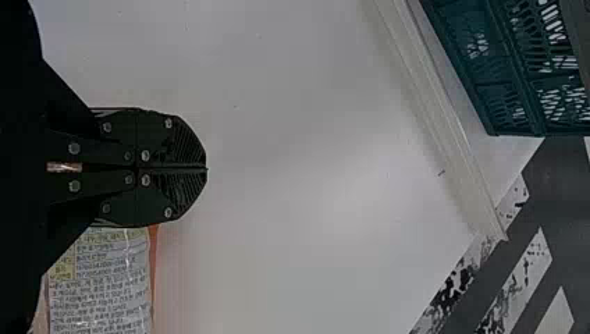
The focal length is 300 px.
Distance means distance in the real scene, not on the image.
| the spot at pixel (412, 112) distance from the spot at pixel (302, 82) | 15.5 centimeters |
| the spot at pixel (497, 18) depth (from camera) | 31.7 centimeters |
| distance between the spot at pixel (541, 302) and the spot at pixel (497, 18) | 286.8 centimeters |
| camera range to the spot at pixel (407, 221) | 38.2 centimeters |
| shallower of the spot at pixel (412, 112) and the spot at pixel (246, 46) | the spot at pixel (246, 46) |
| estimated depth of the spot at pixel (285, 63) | 28.4 centimeters |
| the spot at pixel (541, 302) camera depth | 231.4 centimeters |
